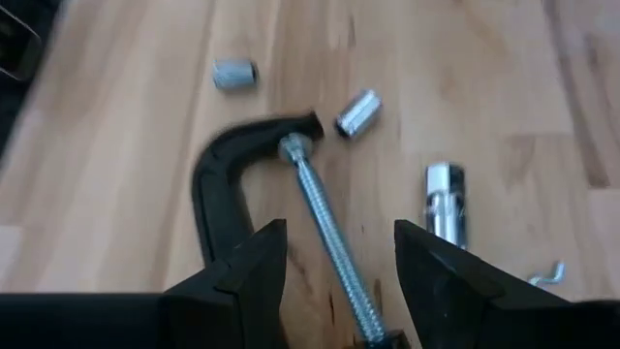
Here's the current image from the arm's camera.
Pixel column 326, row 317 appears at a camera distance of 15.3cm.
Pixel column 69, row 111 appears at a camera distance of 22.2cm.
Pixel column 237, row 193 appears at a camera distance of 17.5cm.
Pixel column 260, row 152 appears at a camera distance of 17.9cm.
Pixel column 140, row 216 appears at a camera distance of 18.6cm.
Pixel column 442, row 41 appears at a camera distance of 19.5cm.
